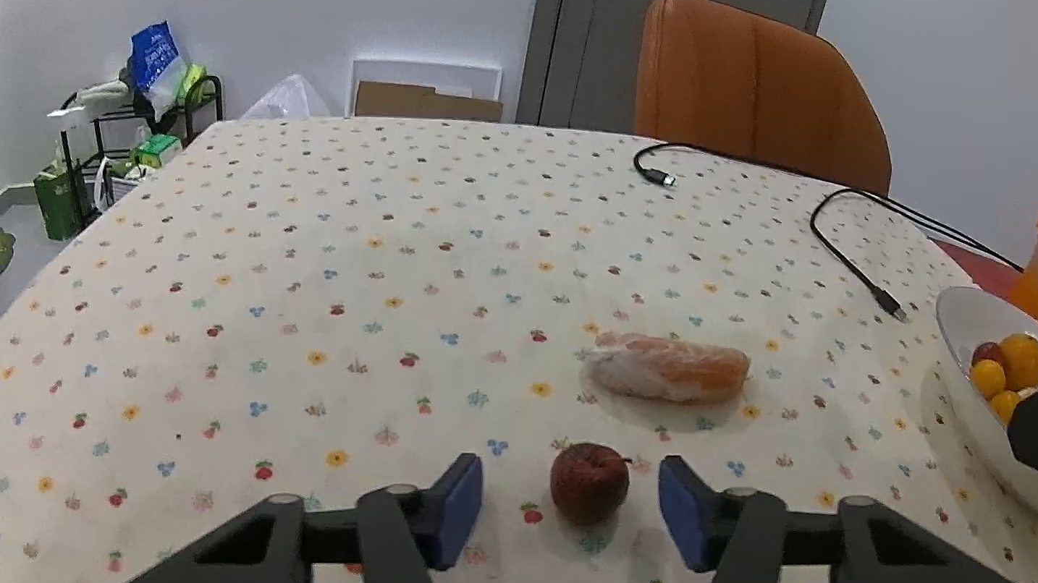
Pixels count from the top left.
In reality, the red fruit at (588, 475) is 2.4 centimetres wide.
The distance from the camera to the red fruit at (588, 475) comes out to 16.0 centimetres.
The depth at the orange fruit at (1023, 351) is 25.9 centimetres.
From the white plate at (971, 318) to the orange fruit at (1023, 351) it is 4.5 centimetres.
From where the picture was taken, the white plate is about 29.1 centimetres away.
